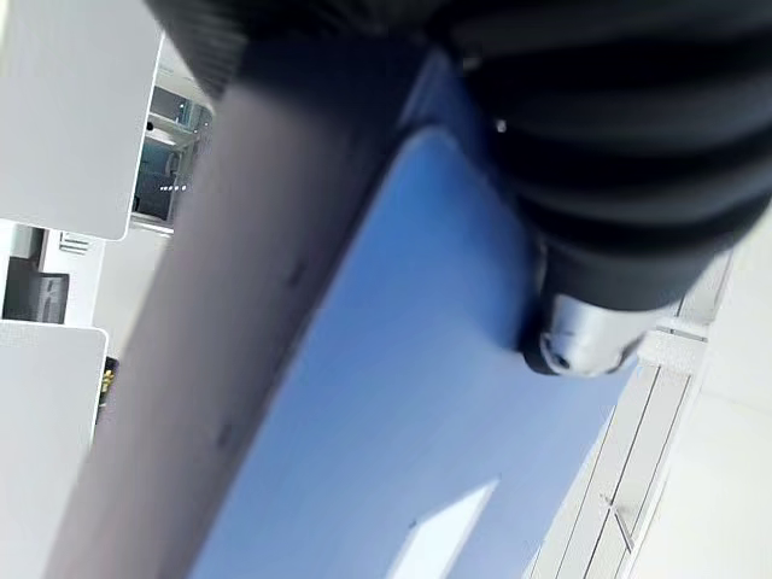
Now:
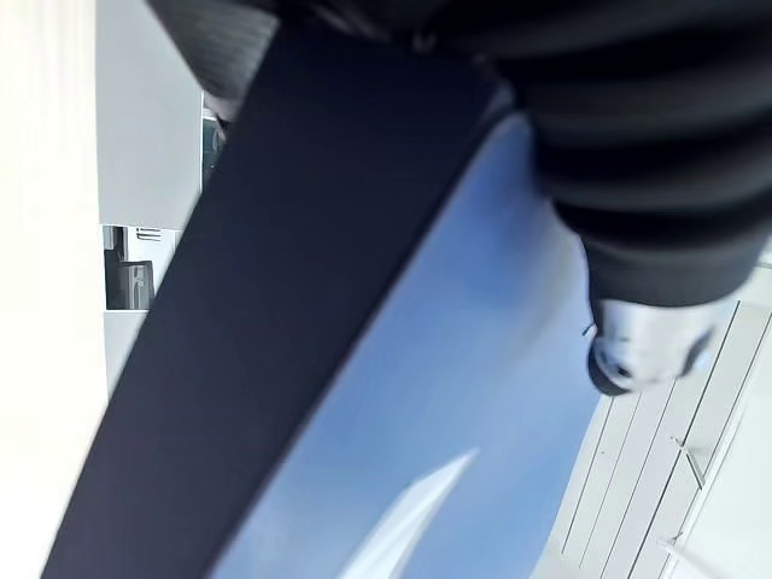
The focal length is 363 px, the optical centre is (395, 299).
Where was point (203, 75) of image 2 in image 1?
on the gripper
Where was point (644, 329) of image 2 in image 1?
on the gripper
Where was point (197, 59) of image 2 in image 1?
on the gripper
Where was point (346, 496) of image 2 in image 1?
out of view
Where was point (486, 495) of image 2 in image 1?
out of view
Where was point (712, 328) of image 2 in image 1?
on the gripper
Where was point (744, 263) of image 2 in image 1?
on the gripper
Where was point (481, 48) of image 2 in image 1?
on the gripper
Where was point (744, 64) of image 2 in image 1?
on the gripper
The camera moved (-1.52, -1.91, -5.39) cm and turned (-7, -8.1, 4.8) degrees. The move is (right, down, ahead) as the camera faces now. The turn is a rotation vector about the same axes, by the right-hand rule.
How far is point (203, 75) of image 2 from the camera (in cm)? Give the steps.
In image 1: it moves with the camera, so can't triangulate
Depth by eye ~ 6.6 cm
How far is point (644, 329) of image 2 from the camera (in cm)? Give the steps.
In image 1: it moves with the camera, so can't triangulate
Depth by eye ~ 7.4 cm
